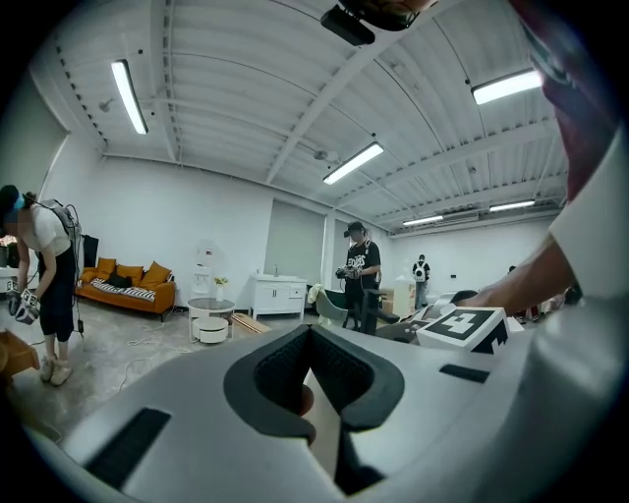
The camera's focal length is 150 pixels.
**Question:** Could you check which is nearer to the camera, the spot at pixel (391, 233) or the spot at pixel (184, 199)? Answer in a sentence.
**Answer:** The spot at pixel (184, 199) is closer to the camera.

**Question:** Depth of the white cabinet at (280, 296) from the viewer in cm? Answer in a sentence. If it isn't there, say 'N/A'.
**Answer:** It's roughly 247 cm from the lens.

